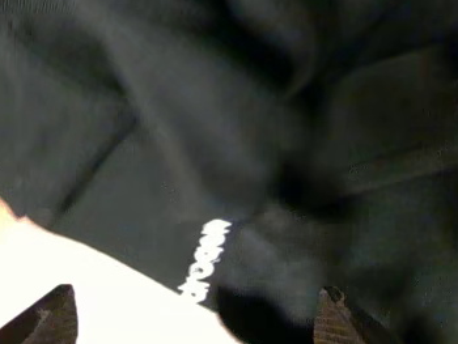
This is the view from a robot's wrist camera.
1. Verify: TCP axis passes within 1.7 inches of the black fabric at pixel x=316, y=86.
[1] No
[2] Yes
1
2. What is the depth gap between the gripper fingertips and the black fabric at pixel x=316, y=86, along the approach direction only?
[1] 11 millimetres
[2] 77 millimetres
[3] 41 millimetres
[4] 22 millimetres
2
